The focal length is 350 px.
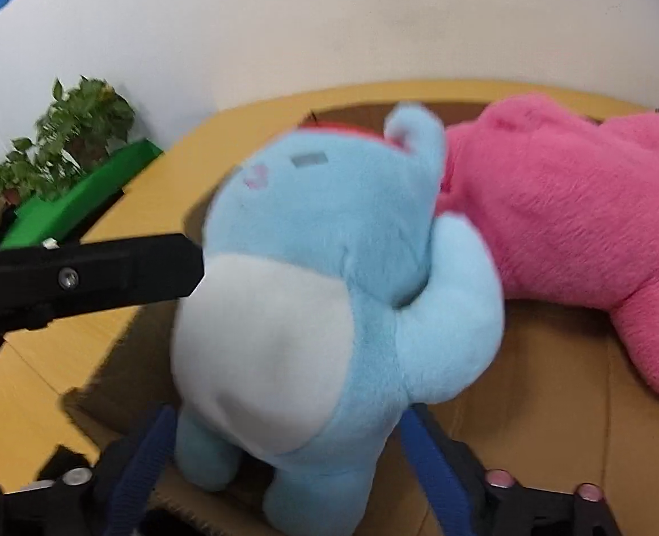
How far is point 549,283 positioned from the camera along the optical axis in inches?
6.38

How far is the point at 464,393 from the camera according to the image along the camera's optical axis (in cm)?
17.7

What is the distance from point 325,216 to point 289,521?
4.99 inches

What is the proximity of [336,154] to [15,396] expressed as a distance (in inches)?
17.61

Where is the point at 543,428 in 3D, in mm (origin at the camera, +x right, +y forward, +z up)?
(119, 148, -81)

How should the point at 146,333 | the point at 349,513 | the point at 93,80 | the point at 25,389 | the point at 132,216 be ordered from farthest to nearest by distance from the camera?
the point at 93,80 > the point at 132,216 > the point at 25,389 > the point at 146,333 > the point at 349,513

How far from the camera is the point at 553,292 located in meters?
0.165

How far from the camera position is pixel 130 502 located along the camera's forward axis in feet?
0.195

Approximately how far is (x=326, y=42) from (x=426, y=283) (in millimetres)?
721

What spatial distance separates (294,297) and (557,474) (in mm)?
162

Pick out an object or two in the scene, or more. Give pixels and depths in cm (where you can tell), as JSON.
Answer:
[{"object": "pink plush", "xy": [592, 214]}, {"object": "box", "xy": [558, 463], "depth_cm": 13.2}, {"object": "green bin", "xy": [77, 204], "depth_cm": 82.3}]

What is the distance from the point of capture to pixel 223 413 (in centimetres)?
12.6

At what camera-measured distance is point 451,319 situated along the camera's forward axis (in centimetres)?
13.0

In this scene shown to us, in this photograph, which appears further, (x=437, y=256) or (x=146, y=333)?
(x=146, y=333)

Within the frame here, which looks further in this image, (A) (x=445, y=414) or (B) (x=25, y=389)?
(B) (x=25, y=389)

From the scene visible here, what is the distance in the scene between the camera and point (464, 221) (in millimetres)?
152

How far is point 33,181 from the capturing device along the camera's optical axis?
84.7 cm

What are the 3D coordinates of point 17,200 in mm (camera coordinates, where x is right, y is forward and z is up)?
(-1650, 1298, 440)
